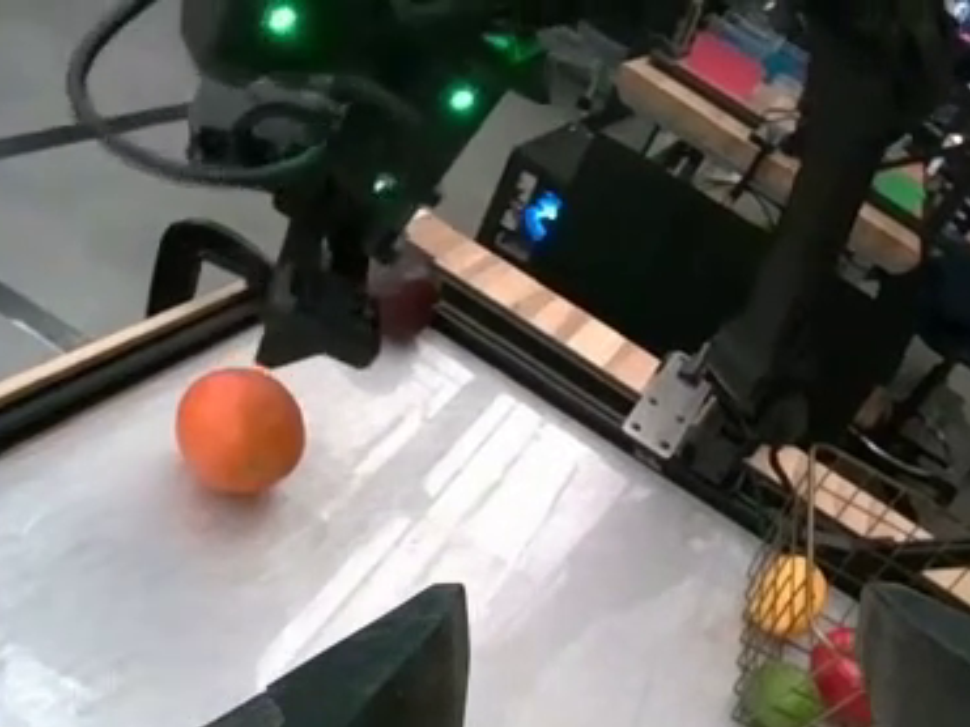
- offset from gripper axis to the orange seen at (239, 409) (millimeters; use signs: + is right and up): -212, -73
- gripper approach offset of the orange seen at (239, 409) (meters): 0.375
